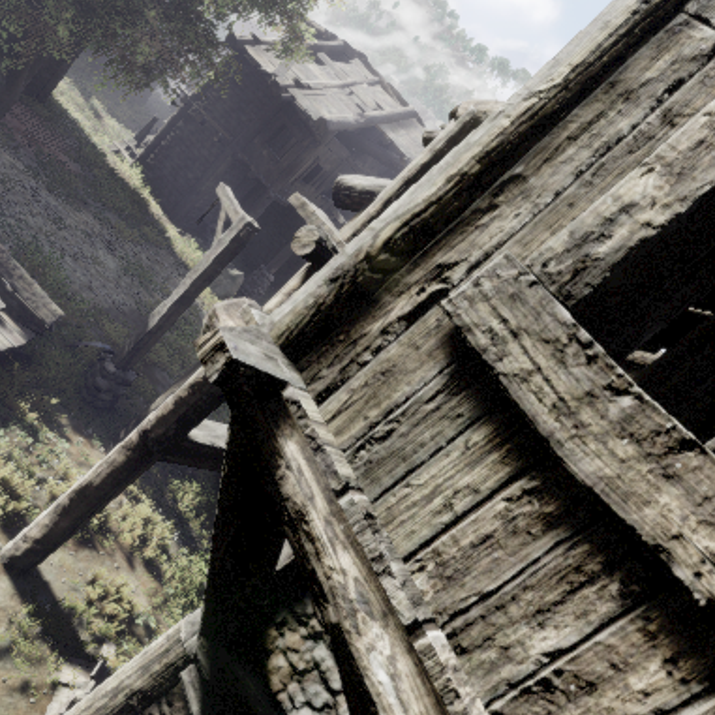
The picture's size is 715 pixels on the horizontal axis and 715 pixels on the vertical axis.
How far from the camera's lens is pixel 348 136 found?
23.9 meters

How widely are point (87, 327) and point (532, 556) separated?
12231 mm

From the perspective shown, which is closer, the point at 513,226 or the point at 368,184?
the point at 513,226

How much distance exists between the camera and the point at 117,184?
20532 mm

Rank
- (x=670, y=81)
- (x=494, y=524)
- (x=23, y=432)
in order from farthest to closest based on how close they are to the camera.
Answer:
(x=23, y=432), (x=670, y=81), (x=494, y=524)

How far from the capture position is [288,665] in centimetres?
453

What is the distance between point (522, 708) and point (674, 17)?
2322 mm

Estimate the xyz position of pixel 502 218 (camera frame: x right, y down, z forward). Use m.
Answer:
(0.54, -0.52, 2.24)

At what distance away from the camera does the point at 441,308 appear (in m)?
2.17

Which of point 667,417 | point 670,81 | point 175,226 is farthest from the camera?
point 175,226

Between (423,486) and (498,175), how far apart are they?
120 centimetres

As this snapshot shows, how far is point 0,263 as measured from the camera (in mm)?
9236

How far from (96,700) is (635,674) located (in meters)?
5.24

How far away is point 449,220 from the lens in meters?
2.35

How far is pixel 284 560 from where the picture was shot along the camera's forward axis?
470 cm

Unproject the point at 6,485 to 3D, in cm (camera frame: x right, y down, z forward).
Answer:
(-449, 163, 767)

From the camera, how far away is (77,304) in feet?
39.4

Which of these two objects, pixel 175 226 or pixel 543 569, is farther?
pixel 175 226

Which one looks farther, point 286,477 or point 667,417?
point 286,477

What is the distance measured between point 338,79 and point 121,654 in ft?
74.0

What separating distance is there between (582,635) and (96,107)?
108 feet

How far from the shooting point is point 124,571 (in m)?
8.49

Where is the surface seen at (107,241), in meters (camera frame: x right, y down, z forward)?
(-7.00, -3.29, 16.80)
